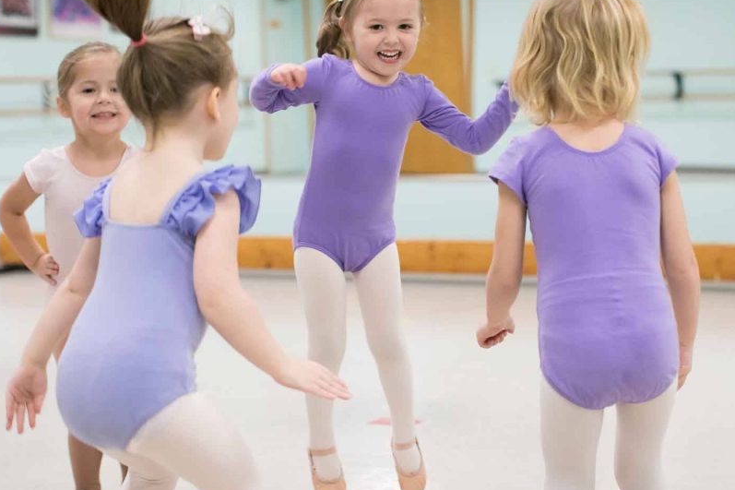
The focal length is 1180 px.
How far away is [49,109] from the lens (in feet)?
29.2

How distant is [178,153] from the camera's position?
6.55 feet

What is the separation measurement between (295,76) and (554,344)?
1105 mm

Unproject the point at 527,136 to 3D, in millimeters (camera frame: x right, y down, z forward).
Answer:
(288, -195, 2110)

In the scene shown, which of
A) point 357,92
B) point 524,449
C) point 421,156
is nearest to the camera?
point 357,92

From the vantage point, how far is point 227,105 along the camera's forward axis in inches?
81.0

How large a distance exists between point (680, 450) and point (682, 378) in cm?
129

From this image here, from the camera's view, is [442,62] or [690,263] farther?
[442,62]

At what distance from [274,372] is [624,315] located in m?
0.60

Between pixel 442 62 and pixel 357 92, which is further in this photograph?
pixel 442 62

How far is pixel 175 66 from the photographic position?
1977 millimetres

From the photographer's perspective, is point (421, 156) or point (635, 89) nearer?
point (635, 89)

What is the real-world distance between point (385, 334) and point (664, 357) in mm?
1108

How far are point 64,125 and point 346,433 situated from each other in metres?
5.91

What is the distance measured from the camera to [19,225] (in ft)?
9.77

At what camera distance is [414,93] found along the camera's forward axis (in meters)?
2.99

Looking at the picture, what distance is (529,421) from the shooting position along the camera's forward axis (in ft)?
12.4

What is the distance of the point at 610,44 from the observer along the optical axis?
6.79 ft

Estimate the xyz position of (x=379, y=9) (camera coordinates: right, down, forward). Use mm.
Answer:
(29, -570, 2859)

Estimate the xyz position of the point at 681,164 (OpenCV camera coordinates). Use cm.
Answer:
(238, -61, 891)

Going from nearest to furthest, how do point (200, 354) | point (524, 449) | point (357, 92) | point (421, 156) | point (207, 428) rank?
point (207, 428)
point (357, 92)
point (524, 449)
point (200, 354)
point (421, 156)

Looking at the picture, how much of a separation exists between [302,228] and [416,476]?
690 mm

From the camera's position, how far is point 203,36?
2.01 meters
